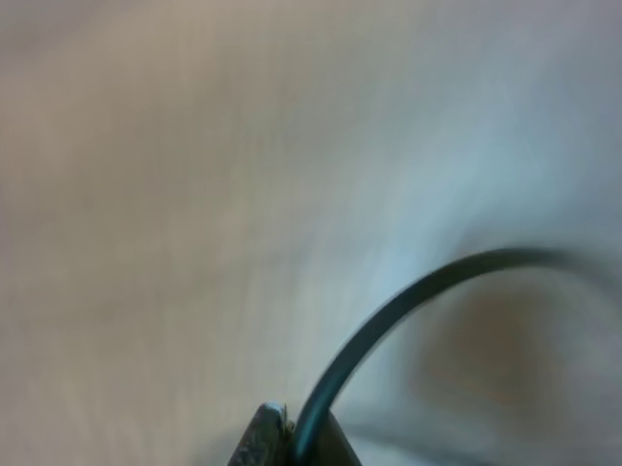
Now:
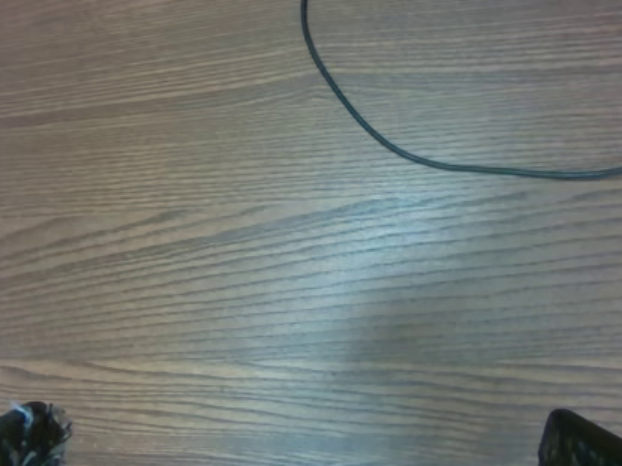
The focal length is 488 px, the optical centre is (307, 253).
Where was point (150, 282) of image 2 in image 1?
out of view
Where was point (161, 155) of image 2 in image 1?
[86, 381]
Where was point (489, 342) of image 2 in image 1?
out of view
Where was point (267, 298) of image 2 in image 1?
out of view
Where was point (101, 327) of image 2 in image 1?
out of view
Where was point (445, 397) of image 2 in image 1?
out of view
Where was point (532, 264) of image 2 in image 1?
out of view
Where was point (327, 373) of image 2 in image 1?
out of view
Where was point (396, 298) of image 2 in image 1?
out of view
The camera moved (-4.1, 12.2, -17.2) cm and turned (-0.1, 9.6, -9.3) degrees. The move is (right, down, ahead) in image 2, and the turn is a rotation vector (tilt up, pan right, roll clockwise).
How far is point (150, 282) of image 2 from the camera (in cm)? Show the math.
Same point in image 1: out of view, so can't triangulate
Depth: about 38.9 cm
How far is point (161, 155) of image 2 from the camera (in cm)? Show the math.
Same point in image 1: (86, 381)
Lens distortion: small
Without the rotation = (86, 381) rotated by (0.1, -9.6, 9.3) degrees = (-42, 345)
Shift in x = -42 - 161 = -203 px
Pixels from centre = -42 - 307 = -349 px
Depth = (focal length * move right - pixels from centre * move ahead) / shift = (488 * (-4.1) - (-349) * (-17.2)) / (-203) = (-2000.8 - 6002.8) / (-203) = -8003.6 / (-203) = 39.4 cm
